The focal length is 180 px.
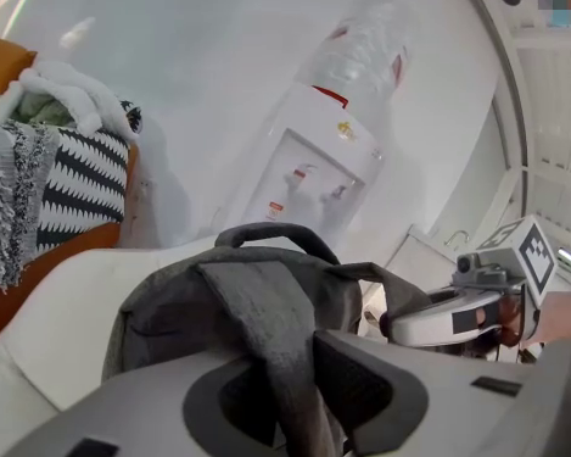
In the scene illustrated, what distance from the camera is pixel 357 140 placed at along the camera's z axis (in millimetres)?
382

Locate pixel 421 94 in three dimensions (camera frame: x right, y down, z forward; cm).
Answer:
(67.0, -68.8, 68.3)

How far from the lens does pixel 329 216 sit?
46.3 centimetres

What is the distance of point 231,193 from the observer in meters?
0.657

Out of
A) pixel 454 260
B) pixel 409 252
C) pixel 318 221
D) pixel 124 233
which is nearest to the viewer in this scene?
pixel 318 221

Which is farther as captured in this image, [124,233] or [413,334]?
[124,233]

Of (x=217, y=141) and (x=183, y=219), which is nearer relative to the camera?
(x=217, y=141)

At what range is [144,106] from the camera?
468mm

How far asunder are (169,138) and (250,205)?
1.403 feet

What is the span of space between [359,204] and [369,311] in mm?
900

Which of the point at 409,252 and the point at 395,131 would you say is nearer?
the point at 395,131

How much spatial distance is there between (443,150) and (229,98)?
116.3cm

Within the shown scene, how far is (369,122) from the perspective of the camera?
46.3 centimetres

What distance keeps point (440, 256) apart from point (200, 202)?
1.148 m

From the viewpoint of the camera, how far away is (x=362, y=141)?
15.24 inches

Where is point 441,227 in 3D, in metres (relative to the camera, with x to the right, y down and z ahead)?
(1.157, -0.029, 1.123)

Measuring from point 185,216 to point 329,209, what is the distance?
51.9 centimetres

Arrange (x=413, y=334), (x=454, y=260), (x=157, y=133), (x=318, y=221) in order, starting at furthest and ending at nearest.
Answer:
(x=454, y=260), (x=157, y=133), (x=318, y=221), (x=413, y=334)

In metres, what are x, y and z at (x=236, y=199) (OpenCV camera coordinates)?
(-0.100, -0.061, 0.372)

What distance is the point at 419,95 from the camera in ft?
2.245

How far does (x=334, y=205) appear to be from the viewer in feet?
1.472

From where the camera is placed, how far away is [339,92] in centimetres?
39.3

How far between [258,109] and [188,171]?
1.051ft
